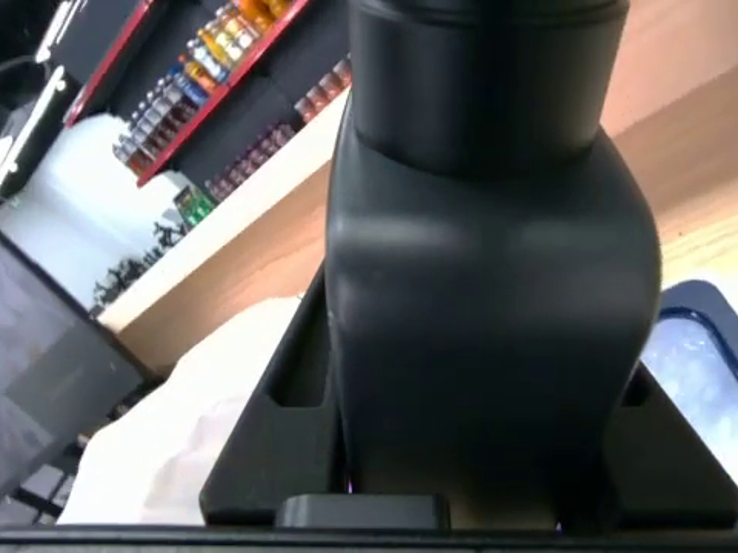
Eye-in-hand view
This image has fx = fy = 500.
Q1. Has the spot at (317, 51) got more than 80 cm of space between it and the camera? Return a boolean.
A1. True

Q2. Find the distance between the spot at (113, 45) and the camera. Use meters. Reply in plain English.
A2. The camera is separated from the spot at (113, 45) by 2.056 m.

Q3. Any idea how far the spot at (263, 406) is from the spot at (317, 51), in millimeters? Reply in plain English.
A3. The spot at (263, 406) and the spot at (317, 51) are 2061 mm apart.

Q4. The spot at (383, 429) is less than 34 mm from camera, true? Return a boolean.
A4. False

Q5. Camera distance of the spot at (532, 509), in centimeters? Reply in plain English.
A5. The spot at (532, 509) appears at a camera distance of 7.9 cm.

